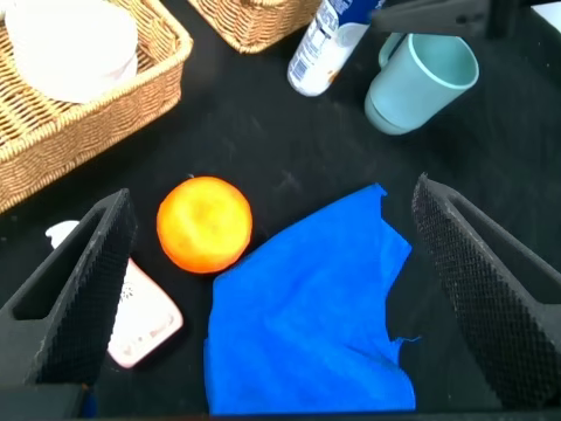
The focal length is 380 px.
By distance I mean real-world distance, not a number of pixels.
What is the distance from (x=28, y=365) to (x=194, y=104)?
0.336m

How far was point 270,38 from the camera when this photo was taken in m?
0.423

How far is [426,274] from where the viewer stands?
38.5 centimetres

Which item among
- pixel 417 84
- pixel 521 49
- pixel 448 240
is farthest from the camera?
pixel 521 49

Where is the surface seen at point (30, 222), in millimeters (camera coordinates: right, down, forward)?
(-193, 10, 272)

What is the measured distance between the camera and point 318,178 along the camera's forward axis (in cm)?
38.5

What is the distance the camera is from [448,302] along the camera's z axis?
38.1cm

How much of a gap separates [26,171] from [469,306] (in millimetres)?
282

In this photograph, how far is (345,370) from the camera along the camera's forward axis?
0.929 feet

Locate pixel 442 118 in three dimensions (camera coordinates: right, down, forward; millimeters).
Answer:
(200, -114, 490)

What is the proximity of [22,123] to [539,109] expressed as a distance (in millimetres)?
644

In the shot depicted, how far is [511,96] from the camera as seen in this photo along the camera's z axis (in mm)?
559

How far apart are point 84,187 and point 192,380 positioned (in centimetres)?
17.5

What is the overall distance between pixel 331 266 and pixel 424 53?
0.254 metres

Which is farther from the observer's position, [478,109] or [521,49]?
[521,49]

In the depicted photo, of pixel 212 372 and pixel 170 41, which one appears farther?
pixel 170 41

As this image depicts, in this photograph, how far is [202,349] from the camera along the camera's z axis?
283 mm

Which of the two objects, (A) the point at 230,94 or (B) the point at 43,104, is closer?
(B) the point at 43,104

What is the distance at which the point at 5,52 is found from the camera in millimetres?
308

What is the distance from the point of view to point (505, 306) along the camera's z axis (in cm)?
8.5

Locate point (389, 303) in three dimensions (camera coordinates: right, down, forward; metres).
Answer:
(0.099, 0.085, 0.357)

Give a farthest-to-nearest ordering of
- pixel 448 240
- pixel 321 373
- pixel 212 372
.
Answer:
pixel 321 373 > pixel 212 372 > pixel 448 240

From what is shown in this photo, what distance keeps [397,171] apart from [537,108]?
0.951ft
